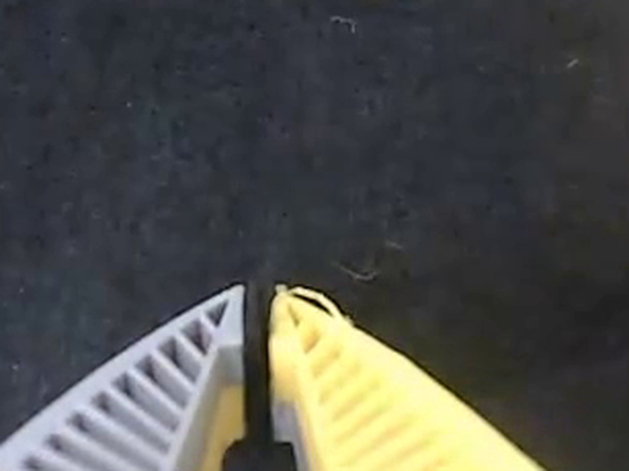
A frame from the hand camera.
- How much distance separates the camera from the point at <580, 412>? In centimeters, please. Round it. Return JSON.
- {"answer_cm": 14}
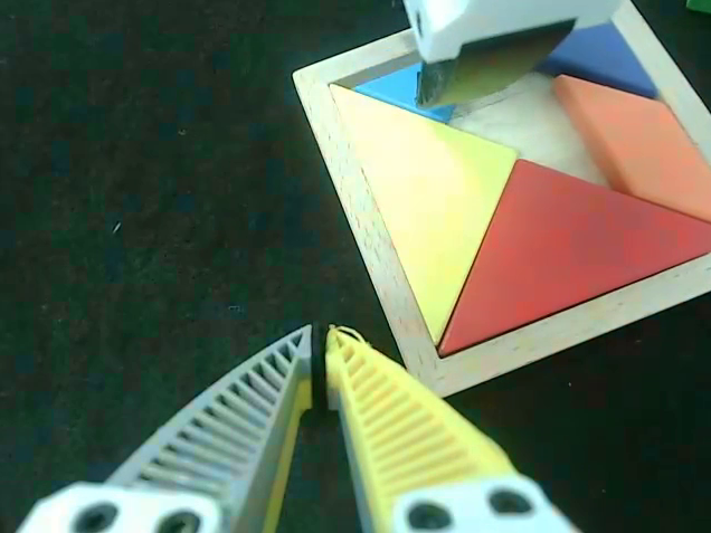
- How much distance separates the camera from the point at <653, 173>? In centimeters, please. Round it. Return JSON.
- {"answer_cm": 17}
